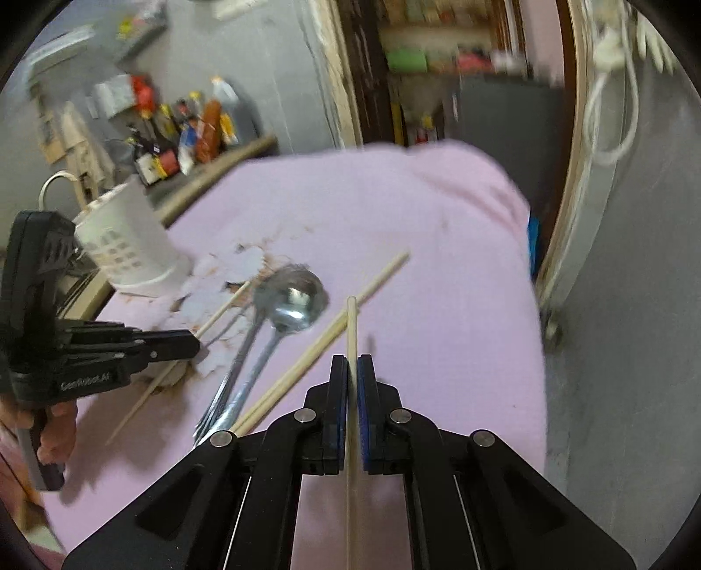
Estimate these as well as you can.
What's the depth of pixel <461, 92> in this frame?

721 millimetres.

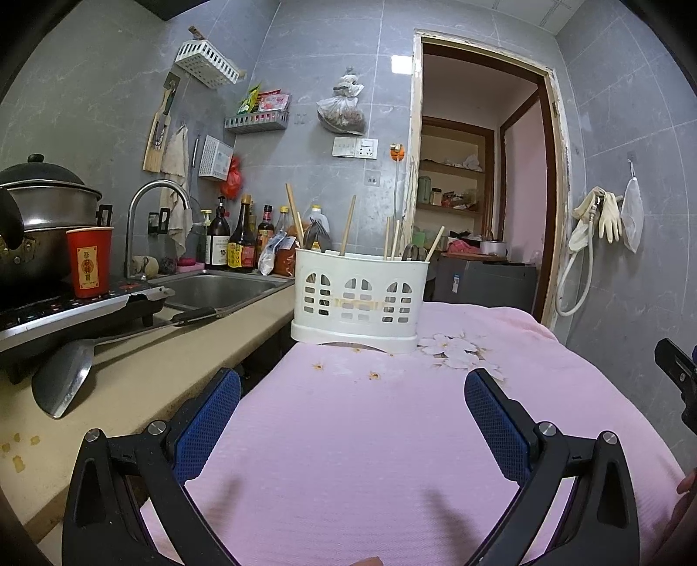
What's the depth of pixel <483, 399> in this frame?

90 millimetres.

